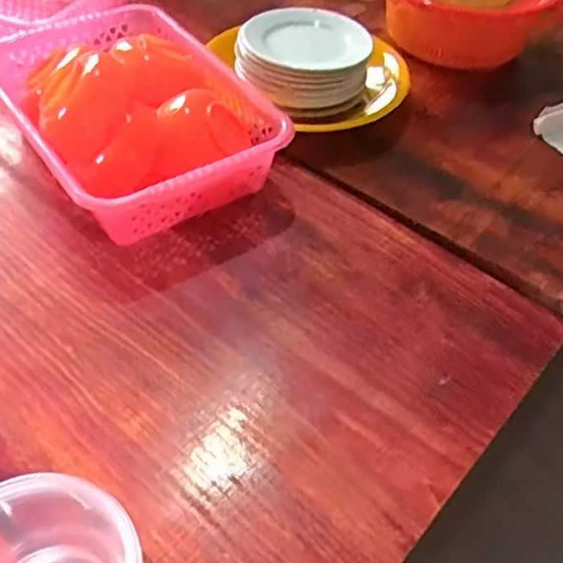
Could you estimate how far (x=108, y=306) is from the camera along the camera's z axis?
565mm

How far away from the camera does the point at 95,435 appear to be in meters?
0.485

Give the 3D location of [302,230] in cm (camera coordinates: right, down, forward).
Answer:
(2.1, -4.9, 63.6)

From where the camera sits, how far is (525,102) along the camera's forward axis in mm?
773

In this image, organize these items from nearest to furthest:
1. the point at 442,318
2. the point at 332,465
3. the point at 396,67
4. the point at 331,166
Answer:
the point at 332,465 → the point at 442,318 → the point at 331,166 → the point at 396,67

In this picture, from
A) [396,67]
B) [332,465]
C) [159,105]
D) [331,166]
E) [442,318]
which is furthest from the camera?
[396,67]

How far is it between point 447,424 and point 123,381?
0.254 meters

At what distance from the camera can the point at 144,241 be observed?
2.022 feet

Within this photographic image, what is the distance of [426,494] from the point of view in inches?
18.21

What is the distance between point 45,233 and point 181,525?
316 millimetres

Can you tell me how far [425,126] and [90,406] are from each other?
485 millimetres

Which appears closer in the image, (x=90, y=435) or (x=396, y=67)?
(x=90, y=435)

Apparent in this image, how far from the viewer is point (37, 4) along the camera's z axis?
93.8 centimetres

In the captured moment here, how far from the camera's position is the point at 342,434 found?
49.3cm

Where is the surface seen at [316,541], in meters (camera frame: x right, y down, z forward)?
(0.023, 0.173, 0.436)

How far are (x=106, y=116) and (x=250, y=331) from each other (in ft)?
0.779

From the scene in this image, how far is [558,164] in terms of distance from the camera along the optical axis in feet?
2.384

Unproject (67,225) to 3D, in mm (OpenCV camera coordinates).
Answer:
(-202, -53, 628)

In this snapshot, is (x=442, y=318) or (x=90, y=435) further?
(x=442, y=318)

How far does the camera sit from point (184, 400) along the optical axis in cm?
50.9

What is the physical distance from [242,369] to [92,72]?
30.0 cm

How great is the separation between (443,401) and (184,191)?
285 millimetres
